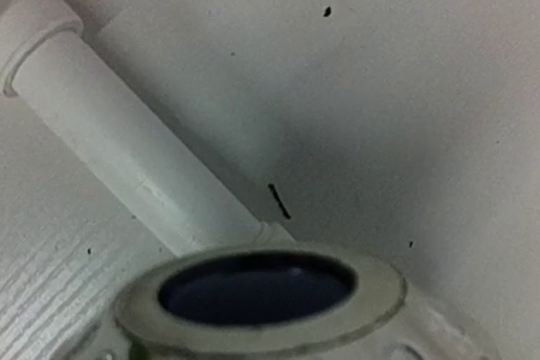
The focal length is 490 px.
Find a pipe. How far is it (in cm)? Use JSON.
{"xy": [63, 80], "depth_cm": 12.5}
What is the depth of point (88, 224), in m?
0.152
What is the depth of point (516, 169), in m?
0.197
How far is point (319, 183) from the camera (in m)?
0.173
